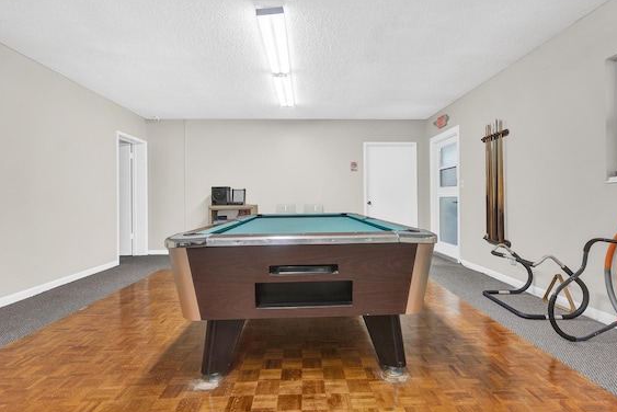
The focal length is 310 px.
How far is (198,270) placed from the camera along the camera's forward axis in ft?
4.87

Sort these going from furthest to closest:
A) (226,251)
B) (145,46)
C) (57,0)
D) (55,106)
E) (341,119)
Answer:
(341,119)
(55,106)
(145,46)
(57,0)
(226,251)

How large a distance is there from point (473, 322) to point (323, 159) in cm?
382

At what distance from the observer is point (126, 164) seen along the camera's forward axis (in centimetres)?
538

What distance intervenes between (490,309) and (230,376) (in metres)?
2.21

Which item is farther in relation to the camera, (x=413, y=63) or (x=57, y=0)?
(x=413, y=63)

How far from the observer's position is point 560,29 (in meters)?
2.59

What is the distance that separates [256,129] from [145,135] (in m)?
1.95

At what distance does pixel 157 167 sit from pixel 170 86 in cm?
205

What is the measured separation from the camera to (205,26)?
2.57 meters

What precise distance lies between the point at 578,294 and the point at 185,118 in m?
5.81

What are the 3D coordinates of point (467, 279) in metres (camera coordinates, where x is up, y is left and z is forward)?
(-0.87, -1.89, 3.62)

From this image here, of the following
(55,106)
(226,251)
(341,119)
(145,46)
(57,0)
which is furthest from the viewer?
(341,119)

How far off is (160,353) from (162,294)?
1.39 meters

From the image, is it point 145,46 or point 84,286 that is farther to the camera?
point 84,286

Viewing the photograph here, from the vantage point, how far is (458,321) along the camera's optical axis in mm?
2405

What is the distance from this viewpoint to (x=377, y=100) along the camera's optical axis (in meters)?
4.48

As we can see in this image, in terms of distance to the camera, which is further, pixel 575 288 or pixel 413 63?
pixel 413 63

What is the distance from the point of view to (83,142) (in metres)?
3.96

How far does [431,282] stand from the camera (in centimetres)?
355

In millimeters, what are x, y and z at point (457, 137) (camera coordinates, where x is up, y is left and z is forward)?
(1019, -2220, 4504)

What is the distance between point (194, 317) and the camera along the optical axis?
1.51 m

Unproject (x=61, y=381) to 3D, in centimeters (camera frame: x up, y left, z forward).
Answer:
(-94, 131, 169)
